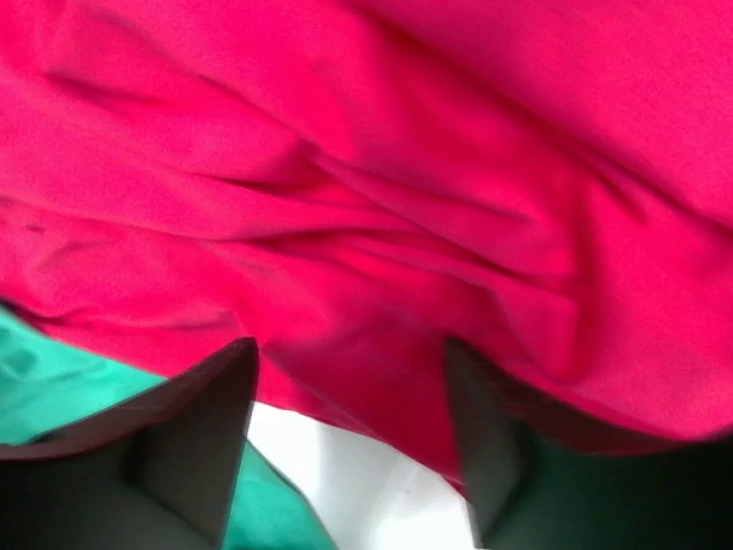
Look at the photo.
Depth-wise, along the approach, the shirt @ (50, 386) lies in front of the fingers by 3 centimetres.
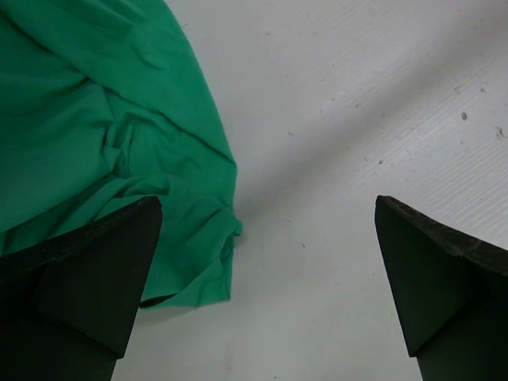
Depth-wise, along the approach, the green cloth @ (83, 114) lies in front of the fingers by 13 centimetres.
